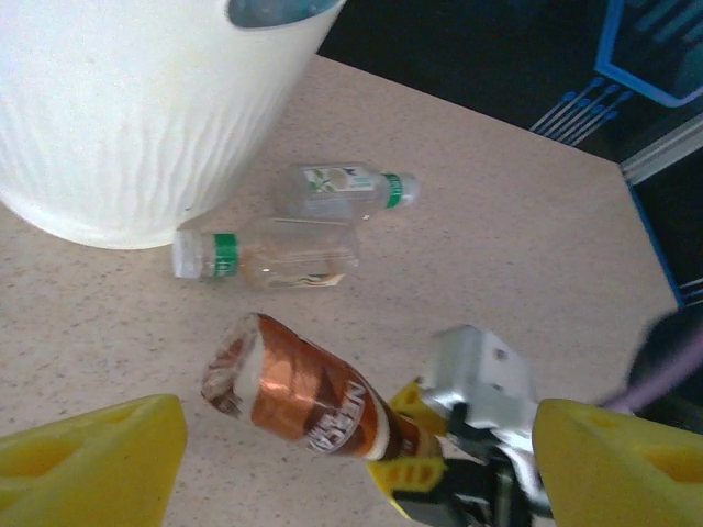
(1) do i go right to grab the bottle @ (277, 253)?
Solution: No
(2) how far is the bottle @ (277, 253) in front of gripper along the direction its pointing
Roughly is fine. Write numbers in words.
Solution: Twenty-seven centimetres
